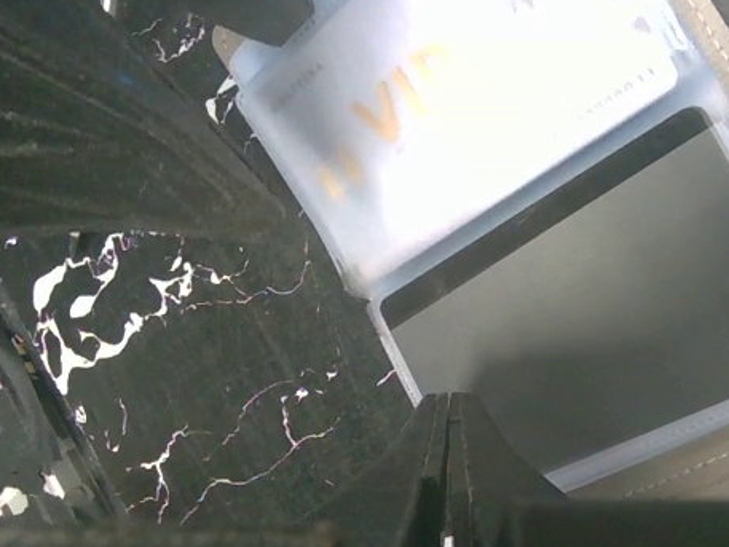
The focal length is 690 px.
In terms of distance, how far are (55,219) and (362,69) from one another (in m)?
0.072

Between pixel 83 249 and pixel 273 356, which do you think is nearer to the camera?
pixel 273 356

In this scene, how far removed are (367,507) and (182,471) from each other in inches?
6.88

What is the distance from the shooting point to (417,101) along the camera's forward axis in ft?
0.509

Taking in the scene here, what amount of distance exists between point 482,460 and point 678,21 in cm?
9.4

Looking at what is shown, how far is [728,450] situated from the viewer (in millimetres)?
133

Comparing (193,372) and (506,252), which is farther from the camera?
(193,372)

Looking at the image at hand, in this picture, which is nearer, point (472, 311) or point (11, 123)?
point (11, 123)

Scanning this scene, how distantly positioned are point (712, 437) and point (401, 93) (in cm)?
9.9

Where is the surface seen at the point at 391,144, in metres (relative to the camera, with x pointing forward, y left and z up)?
(0.160, -0.007, 0.029)

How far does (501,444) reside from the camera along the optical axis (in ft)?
0.347

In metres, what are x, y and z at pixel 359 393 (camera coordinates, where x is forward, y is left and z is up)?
(0.194, 0.001, -0.034)

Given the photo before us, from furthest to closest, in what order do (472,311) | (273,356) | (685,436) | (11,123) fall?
(273,356), (472,311), (685,436), (11,123)

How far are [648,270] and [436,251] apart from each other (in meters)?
0.048

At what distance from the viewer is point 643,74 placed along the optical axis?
0.129 metres

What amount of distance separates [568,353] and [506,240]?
0.028 m

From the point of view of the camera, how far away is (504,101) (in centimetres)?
14.4

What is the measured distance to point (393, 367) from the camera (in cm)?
18.7

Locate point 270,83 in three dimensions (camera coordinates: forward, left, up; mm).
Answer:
(173, 22, 45)

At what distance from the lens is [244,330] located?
0.215 m

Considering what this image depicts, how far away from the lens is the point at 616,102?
0.434 feet

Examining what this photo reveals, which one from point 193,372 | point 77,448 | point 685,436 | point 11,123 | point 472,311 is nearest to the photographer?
point 11,123

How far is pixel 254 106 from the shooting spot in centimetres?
17.6
